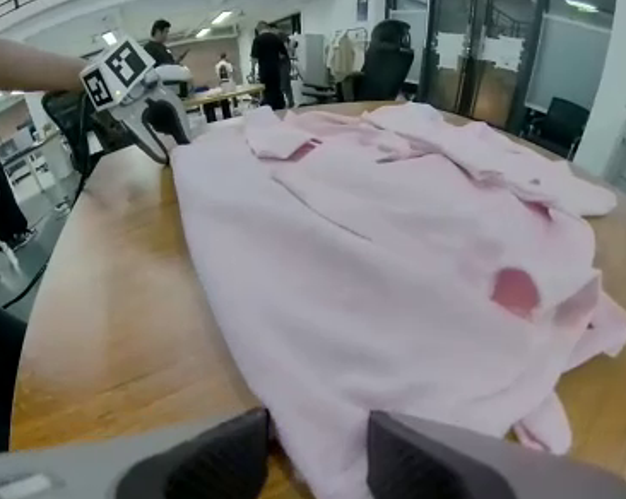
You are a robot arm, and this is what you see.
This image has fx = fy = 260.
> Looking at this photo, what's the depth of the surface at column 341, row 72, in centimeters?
462.2 cm
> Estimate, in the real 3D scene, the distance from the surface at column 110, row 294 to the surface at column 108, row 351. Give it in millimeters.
56 mm
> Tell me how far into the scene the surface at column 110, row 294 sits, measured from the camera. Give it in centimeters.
16.4 cm
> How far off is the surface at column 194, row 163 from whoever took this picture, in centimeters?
33.3 cm
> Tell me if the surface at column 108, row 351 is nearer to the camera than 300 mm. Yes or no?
yes
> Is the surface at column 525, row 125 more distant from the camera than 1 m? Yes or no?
yes
